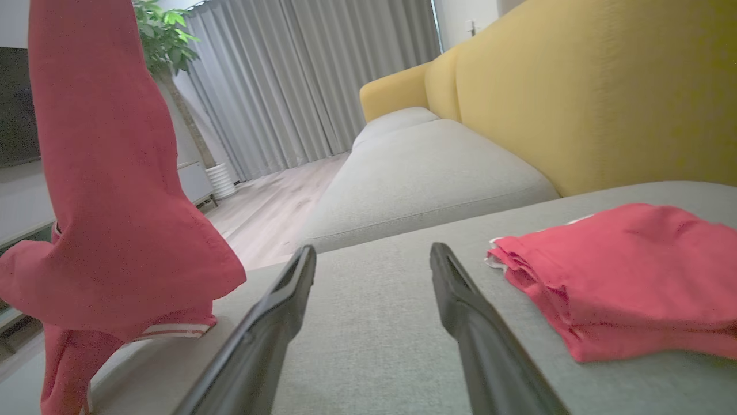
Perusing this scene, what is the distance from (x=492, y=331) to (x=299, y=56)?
3.81 m

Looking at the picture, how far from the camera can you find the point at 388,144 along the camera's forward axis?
110.2 centimetres

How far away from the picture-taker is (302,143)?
3.62 meters

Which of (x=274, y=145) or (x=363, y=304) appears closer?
(x=363, y=304)

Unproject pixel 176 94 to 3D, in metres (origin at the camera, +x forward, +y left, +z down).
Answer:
(2.817, 1.950, -1.378)

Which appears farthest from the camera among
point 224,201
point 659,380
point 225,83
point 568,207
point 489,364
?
point 225,83

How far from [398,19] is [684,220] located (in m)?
3.58

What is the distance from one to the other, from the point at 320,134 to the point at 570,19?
3.37m

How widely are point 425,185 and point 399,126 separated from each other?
3.779ft

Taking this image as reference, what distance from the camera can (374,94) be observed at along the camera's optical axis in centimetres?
258.9

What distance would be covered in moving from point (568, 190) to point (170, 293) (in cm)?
64.2

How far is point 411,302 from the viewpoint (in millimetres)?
261

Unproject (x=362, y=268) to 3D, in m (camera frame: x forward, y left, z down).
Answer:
(0.345, 0.008, 0.045)

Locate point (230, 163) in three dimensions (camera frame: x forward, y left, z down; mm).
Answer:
(3779, 1850, -894)

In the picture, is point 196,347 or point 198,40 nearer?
point 196,347

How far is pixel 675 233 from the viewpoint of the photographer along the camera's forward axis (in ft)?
0.69

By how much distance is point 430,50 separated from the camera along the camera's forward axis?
10.163 ft

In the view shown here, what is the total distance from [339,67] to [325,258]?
134.40 inches

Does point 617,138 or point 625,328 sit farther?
point 617,138

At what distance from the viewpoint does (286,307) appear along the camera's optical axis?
0.08m

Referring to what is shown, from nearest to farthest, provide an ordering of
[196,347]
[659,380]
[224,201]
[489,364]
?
[489,364]
[659,380]
[196,347]
[224,201]

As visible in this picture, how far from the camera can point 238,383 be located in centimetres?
6.0

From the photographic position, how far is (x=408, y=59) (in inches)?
124.06
